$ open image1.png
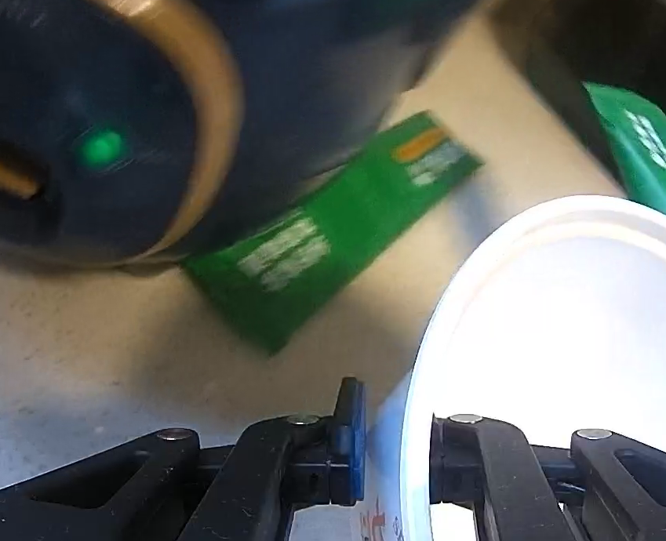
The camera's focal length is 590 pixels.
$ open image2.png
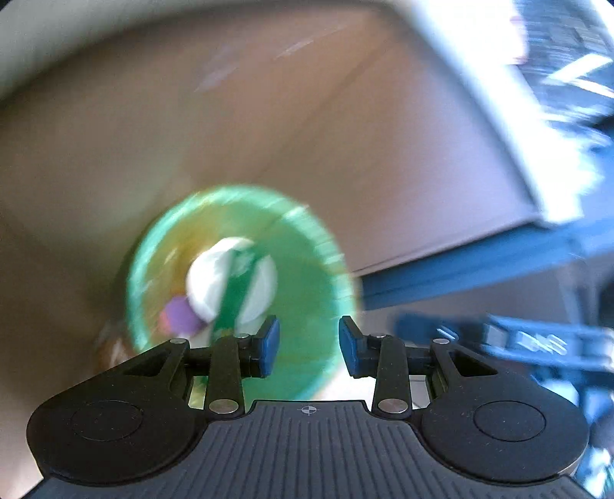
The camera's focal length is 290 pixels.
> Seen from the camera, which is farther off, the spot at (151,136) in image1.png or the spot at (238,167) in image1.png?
The spot at (238,167) in image1.png.
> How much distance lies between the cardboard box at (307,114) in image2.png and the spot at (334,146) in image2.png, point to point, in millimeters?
Approximately 78 millimetres.
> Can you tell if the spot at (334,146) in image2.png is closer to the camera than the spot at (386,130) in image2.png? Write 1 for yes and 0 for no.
0
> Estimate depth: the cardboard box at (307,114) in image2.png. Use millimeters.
Approximately 474 millimetres.
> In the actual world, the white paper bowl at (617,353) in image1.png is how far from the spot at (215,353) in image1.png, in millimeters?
Approximately 150 millimetres.
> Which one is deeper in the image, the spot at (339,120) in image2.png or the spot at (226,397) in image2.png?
The spot at (339,120) in image2.png.
